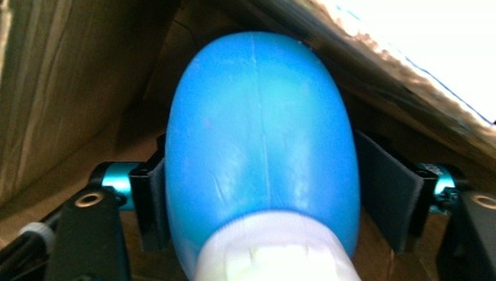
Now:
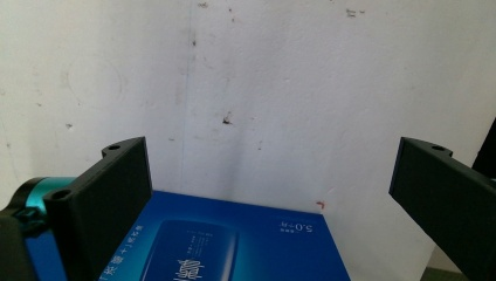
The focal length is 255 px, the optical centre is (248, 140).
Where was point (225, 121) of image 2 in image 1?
out of view
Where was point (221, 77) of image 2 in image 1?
out of view
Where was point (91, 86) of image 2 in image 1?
out of view
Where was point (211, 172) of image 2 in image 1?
out of view
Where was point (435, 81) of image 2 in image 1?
out of view
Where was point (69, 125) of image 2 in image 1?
out of view
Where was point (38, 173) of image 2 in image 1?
out of view
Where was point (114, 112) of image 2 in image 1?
out of view
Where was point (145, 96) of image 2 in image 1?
out of view
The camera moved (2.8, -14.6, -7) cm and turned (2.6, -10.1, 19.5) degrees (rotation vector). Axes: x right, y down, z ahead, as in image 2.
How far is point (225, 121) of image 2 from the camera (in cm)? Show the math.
In image 1: out of view, so can't triangulate
Estimated depth ≈ 24.6 cm
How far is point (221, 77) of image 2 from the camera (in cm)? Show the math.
In image 1: out of view, so can't triangulate
Estimated depth ≈ 23.3 cm
